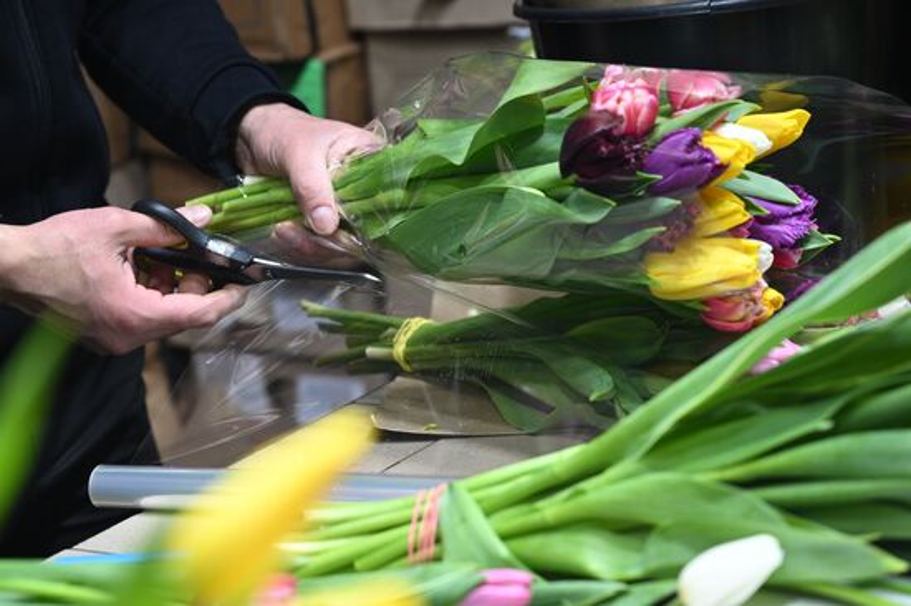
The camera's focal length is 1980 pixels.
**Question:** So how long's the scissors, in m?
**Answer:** 0.17 m, roughly.

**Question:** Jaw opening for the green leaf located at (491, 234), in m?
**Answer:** 0.06 m

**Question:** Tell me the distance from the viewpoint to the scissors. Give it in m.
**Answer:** Its depth is about 1.33 m.

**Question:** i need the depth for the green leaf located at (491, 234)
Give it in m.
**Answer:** It's about 1.24 m away.

